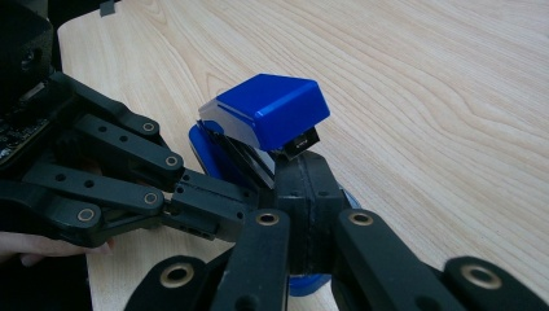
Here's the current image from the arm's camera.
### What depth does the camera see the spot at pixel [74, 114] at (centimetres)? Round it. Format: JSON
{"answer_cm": 12}

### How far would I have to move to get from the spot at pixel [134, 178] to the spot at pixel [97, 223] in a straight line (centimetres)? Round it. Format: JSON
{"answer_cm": 4}

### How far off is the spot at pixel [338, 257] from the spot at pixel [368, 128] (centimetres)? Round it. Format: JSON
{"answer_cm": 13}

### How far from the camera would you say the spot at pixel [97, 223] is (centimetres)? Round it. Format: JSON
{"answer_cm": 10}

